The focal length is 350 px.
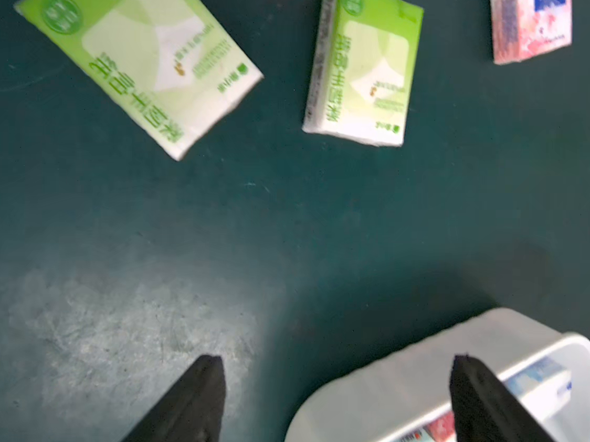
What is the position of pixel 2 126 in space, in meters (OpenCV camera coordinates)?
(-0.119, -0.038, 0.159)

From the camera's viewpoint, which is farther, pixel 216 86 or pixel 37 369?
pixel 37 369

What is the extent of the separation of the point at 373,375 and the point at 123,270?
0.16m

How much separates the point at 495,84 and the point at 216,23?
19.5 centimetres

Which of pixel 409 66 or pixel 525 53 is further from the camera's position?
pixel 525 53

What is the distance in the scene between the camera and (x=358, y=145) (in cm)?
20.9

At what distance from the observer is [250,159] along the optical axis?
7.56 inches

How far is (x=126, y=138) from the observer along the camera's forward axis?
0.17 metres

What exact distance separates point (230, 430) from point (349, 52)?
0.15 metres

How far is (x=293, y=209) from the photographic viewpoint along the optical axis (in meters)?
0.21

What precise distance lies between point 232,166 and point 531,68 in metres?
0.23

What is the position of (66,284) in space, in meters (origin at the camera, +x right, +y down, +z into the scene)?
(-0.104, 0.026, 0.183)

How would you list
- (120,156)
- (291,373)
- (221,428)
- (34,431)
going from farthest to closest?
(291,373), (34,431), (120,156), (221,428)

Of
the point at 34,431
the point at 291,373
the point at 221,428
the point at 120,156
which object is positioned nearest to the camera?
the point at 221,428

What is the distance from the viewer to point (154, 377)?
0.21m

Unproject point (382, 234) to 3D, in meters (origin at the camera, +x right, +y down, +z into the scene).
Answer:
(0.058, 0.008, 0.230)

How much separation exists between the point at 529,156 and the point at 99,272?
0.966 ft

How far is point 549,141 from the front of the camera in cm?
25.8

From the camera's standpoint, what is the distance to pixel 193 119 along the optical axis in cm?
15.2

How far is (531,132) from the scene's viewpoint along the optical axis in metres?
0.25

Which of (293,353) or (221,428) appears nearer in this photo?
(221,428)

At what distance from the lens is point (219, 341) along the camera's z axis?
8.46 inches

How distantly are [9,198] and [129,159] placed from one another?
0.05 m
